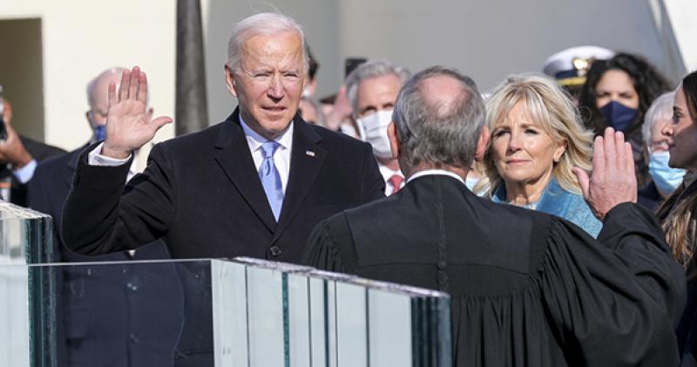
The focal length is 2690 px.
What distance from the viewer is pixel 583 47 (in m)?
17.4

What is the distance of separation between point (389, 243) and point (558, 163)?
3.58m

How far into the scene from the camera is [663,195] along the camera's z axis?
12.9m

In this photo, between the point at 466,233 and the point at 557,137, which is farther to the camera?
the point at 557,137

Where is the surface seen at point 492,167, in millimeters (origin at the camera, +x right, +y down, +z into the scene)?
(562, -61, 10469)

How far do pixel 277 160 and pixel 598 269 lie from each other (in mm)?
2514

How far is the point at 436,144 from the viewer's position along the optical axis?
6867 mm

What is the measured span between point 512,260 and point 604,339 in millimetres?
304

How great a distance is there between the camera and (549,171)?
398 inches

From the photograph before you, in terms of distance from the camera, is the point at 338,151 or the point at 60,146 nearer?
the point at 338,151

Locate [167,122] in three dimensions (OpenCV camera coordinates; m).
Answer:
(-0.58, -0.20, 8.62)

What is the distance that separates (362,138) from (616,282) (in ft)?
23.0

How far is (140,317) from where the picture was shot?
6625 millimetres

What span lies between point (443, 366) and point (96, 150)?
12.8 ft

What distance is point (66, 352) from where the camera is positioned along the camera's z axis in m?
6.77

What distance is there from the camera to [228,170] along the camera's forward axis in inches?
351

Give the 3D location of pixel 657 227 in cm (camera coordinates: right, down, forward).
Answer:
(85, 12, 739)

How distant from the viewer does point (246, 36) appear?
9.15 metres

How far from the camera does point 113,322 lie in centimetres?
669

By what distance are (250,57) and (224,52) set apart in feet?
41.4

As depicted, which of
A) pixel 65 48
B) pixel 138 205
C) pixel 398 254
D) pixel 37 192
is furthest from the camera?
pixel 65 48

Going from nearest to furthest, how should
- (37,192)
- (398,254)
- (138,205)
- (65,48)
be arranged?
(398,254) < (138,205) < (37,192) < (65,48)

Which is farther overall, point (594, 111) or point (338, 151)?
point (594, 111)
